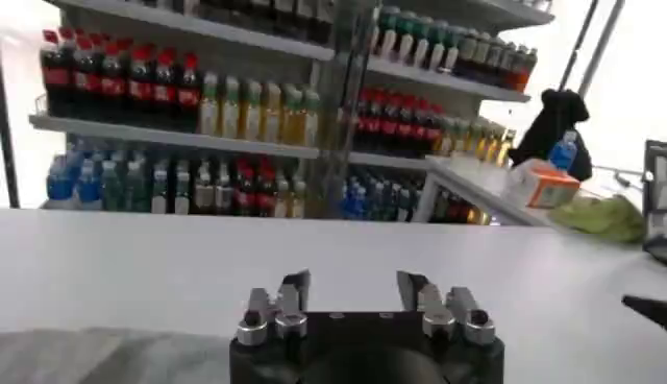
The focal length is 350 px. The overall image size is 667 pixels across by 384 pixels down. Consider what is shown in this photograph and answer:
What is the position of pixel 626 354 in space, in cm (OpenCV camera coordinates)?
(34.7, 18.7, 40.7)

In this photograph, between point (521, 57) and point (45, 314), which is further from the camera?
point (521, 57)

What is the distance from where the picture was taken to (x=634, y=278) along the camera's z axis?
2.049 ft

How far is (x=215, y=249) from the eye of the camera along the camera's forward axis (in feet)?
1.423

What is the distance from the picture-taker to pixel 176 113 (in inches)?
45.06

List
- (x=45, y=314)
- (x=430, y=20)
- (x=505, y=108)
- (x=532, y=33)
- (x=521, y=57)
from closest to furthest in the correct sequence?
1. (x=45, y=314)
2. (x=430, y=20)
3. (x=521, y=57)
4. (x=505, y=108)
5. (x=532, y=33)

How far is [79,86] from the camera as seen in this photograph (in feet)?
3.335

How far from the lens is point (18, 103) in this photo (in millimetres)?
1025

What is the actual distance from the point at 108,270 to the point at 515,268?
570mm

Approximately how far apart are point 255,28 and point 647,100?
2595 millimetres

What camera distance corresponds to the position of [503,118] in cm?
175.1

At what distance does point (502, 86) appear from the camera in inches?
61.42

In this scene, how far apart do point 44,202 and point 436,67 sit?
4.991ft

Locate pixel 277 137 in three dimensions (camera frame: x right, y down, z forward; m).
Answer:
(-0.209, -0.218, 1.268)

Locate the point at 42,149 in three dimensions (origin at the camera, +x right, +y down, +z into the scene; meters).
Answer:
(-1.030, -0.164, 1.201)

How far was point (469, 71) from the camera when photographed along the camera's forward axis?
4.852ft

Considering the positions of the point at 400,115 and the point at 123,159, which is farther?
the point at 400,115

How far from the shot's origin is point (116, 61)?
1039 millimetres

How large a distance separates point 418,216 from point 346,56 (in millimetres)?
667

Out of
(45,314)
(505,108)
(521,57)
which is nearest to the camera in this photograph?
(45,314)

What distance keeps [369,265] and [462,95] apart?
1.632 meters

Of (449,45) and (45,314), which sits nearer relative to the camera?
(45,314)

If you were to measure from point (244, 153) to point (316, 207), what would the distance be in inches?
14.74
